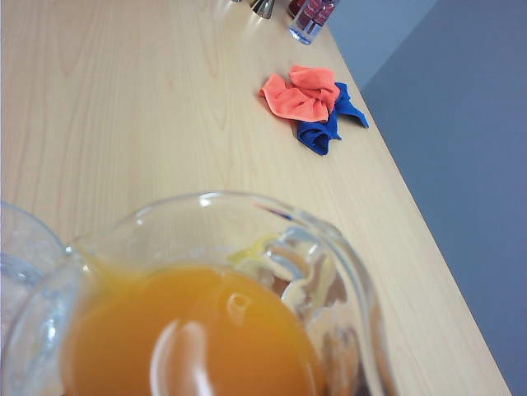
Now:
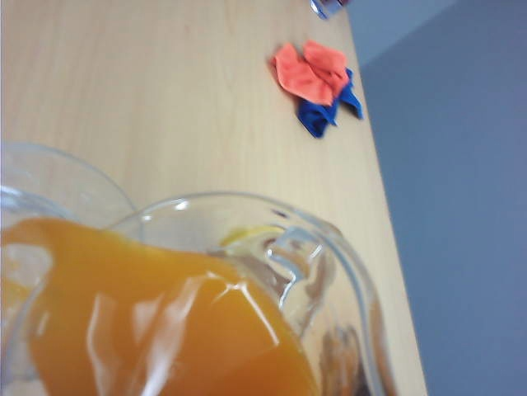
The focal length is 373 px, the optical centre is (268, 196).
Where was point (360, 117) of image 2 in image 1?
[365, 125]
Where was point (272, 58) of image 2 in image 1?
[260, 90]
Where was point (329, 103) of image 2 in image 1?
[326, 118]
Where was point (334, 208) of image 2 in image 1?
[356, 219]
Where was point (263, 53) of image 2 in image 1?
[251, 88]
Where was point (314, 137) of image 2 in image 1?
[319, 154]
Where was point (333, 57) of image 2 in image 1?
[320, 74]
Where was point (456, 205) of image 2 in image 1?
[502, 191]
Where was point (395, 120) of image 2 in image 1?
[414, 122]
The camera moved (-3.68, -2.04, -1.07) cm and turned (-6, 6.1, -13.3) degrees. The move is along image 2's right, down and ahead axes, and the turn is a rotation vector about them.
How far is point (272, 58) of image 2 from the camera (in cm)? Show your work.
In image 1: (260, 90)
Lens distortion: small
Corrected for the turn = (260, 90) rotated by (6, -6.1, 13.3) degrees = (250, 42)
Disparity in x = 250 − 272 = -22 px
Pixels from centre = 250 − 268 = -18 px
Depth = (focal length × move right − pixels from centre × move ahead) / disparity = (373 × (-3.68) − (-18) × (-1.07)) / (-22) = (-1372.64 − 19.26) / (-22) = -1391.9 / (-22) = 63.3 cm
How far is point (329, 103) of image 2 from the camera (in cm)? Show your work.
In image 1: (326, 118)
Lens distortion: small
Corrected for the turn = (326, 118) rotated by (6, -6.1, 13.3) degrees = (308, 89)
Disparity in x = 308 − 329 = -21 px
Pixels from centre = 308 − 268 = 40 px
Depth = (focal length × move right − pixels from centre × move ahead) / disparity = (373 × (-3.68) − 40 × (-1.07)) / (-21) = (-1372.64 − (-42.8)) / (-21) = -1329.84 / (-21) = 63.3 cm
